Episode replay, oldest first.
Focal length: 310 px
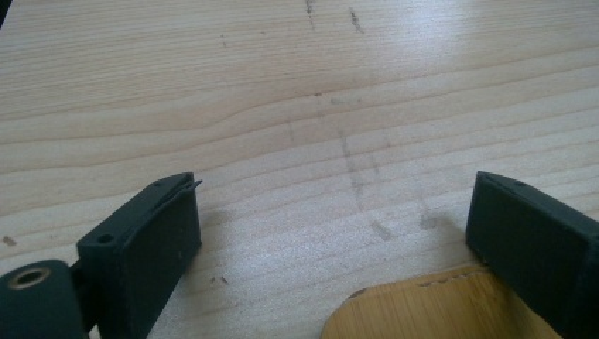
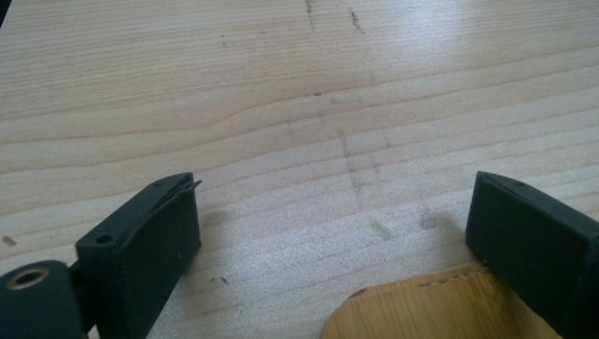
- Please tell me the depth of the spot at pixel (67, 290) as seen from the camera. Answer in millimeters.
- ~51mm
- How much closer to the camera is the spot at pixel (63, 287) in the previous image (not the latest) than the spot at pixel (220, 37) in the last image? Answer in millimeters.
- 93mm
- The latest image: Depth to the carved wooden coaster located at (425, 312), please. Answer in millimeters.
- ~82mm
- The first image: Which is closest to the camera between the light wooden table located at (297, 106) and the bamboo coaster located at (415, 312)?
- the bamboo coaster
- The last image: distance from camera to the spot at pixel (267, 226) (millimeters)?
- ~101mm
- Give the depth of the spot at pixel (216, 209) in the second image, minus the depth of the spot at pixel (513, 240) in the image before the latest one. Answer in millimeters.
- 33mm
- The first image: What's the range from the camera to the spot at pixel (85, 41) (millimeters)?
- ~143mm
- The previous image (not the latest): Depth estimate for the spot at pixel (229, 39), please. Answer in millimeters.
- ~143mm
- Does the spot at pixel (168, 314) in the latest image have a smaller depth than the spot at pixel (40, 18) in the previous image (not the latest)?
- yep
